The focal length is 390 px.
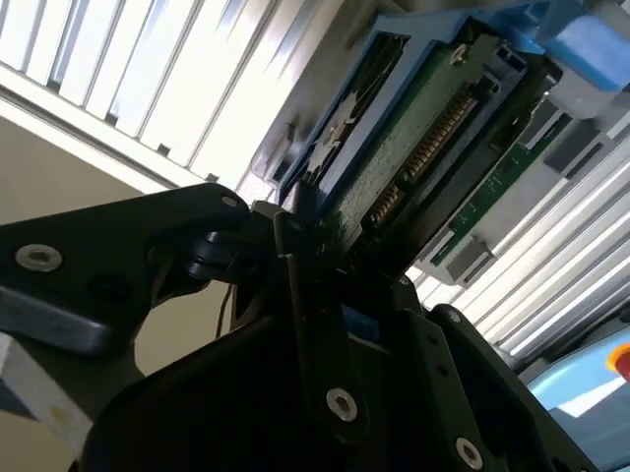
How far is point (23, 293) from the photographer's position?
2.42 inches

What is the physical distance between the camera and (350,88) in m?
0.182

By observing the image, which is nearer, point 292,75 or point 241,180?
point 292,75

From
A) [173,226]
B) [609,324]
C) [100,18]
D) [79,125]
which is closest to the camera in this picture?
[173,226]

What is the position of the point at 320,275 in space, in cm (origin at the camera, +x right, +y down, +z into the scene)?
(0.2, 1.1, 10.2)

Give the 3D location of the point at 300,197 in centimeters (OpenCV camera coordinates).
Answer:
(-0.5, -1.4, 15.1)

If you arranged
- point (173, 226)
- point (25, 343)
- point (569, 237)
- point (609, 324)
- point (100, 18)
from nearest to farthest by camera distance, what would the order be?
point (25, 343) < point (173, 226) < point (100, 18) < point (569, 237) < point (609, 324)

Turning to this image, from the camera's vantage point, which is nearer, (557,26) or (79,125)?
(557,26)

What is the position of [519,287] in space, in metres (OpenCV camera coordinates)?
(0.185, 0.048, 0.348)

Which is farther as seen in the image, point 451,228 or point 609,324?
point 609,324

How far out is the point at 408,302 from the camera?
0.381ft

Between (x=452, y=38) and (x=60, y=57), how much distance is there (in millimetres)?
267

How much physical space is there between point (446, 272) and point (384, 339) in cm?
24.0

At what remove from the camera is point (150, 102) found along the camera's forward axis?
0.274 m

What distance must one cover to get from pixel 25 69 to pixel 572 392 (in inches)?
20.59

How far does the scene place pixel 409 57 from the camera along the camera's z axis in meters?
0.124

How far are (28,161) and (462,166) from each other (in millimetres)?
326

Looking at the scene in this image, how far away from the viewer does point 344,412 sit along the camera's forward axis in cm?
6.5

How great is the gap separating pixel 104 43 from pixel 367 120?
217mm

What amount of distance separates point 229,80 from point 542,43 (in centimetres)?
22.0

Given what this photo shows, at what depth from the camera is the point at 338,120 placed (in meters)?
0.176

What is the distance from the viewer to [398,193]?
0.356ft

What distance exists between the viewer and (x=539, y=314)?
36.4cm
